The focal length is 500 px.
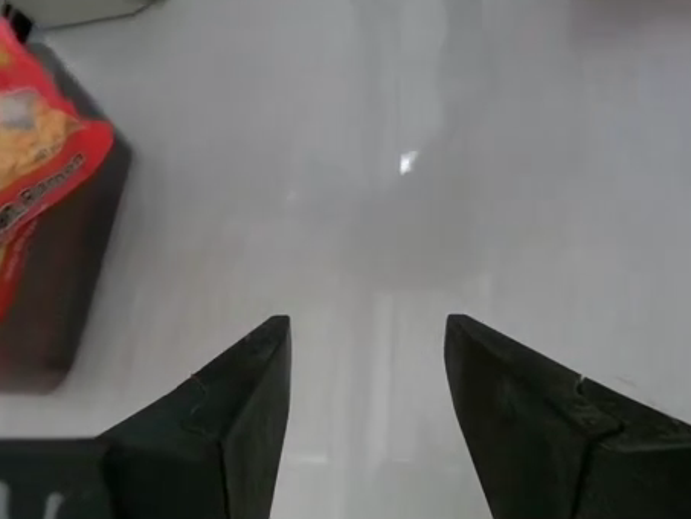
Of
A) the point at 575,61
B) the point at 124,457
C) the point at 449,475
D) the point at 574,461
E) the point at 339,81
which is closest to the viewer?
the point at 124,457

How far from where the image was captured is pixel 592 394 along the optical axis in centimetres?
7.1

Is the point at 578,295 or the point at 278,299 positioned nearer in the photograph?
the point at 578,295

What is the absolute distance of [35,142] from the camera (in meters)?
0.232

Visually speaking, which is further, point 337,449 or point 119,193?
point 119,193

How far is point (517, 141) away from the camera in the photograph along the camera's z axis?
0.264 meters

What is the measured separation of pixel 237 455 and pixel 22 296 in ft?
0.789

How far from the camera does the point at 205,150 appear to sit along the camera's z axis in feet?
1.033

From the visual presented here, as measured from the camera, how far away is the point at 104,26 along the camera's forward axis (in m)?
0.387

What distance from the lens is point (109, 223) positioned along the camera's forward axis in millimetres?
312

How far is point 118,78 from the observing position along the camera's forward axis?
1.183 feet

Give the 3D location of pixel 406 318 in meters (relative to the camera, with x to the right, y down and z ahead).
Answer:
(0.030, 0.029, 0.245)

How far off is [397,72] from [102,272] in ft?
0.716

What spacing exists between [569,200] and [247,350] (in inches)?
8.26

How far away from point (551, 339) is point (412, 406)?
7.0 cm

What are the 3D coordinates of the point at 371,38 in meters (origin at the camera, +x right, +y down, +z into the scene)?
(0.016, -0.140, 0.314)

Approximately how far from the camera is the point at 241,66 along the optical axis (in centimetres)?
33.4

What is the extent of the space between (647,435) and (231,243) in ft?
0.820

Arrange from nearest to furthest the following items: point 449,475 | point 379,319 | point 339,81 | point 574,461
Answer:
point 574,461 → point 449,475 → point 379,319 → point 339,81

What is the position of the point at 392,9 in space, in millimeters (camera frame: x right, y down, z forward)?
(30, -161, 318)

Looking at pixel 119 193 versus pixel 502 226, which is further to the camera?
pixel 119 193

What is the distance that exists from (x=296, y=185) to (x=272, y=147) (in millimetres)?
34

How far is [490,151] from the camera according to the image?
0.266 m
